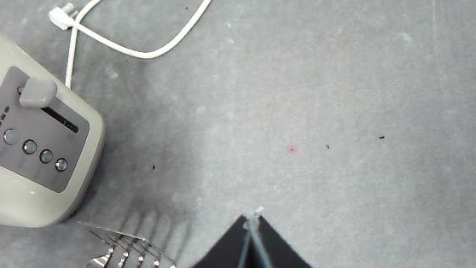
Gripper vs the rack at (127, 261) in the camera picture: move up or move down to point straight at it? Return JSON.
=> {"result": "down"}
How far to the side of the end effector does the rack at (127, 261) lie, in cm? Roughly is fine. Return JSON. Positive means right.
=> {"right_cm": -13}
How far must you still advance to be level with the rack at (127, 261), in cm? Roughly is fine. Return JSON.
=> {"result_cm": 21}
